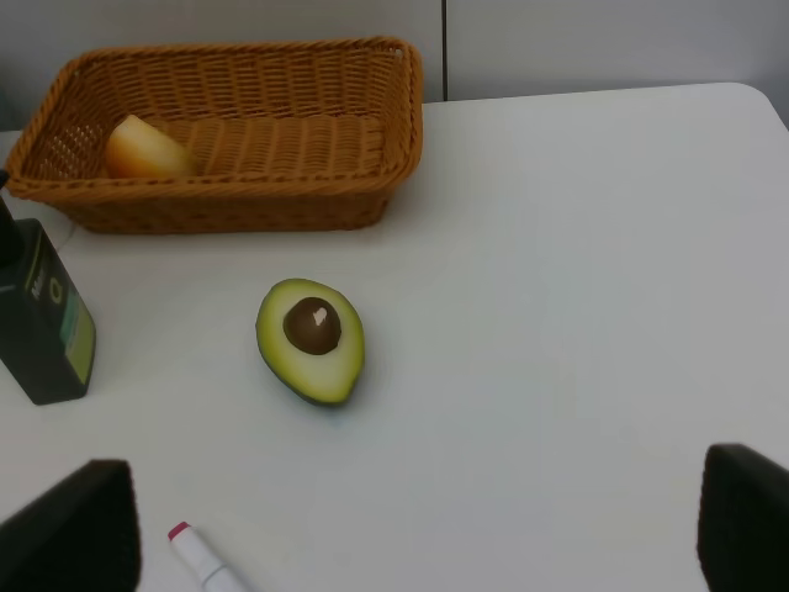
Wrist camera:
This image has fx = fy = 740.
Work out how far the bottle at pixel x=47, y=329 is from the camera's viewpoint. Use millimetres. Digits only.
425
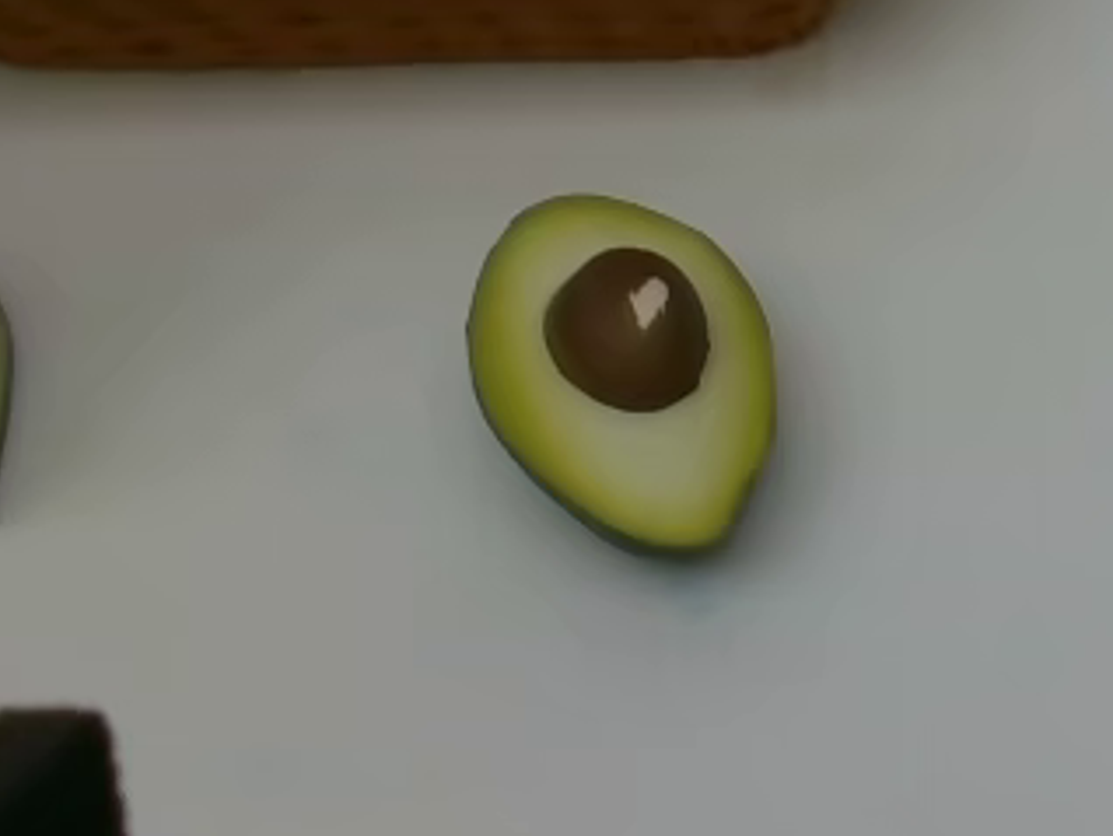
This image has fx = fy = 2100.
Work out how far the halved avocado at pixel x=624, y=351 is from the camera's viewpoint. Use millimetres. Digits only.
440
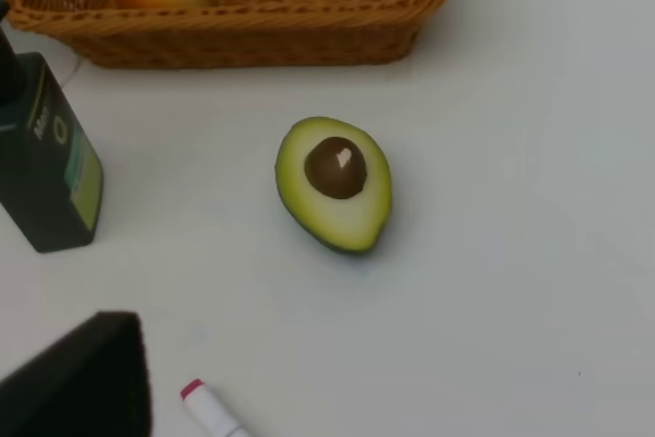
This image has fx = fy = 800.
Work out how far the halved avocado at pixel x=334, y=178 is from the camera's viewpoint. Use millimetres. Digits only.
441
